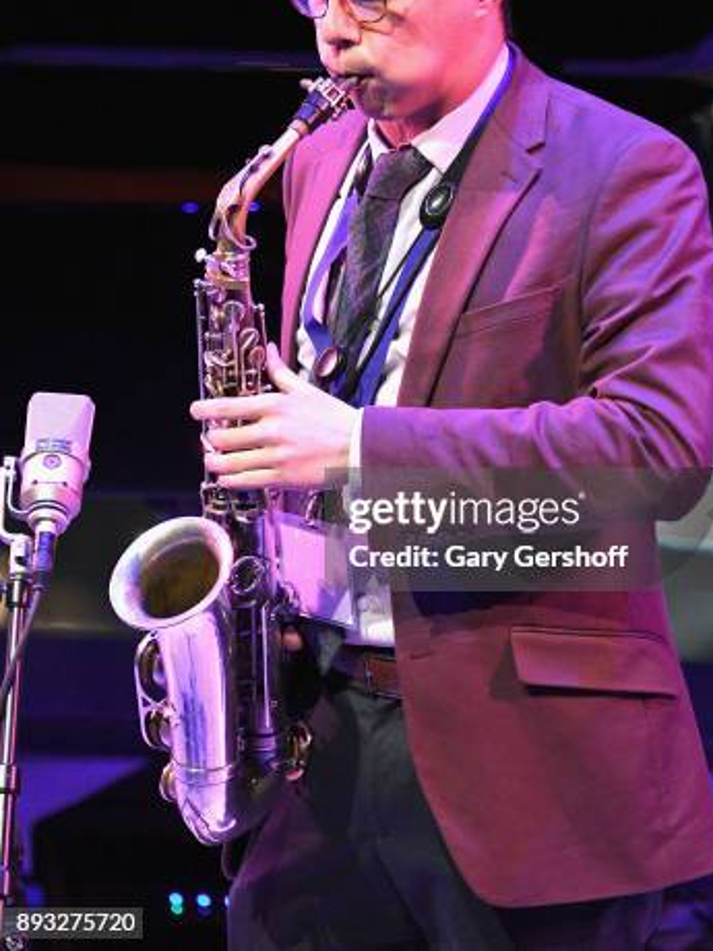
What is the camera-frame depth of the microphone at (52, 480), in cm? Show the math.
Opposite edges: (65, 393), (44, 569)
Actual size across the view ≈ 14.6 cm
Size in the image = sqrt((65 - 44)^2 + (569 - 393)^2) = 177 px
Focal length ≈ 7860 px
Distance from the camera = focal length * actual size / size in the image = 7860 * 14.6 / 177 = 648.3 cm
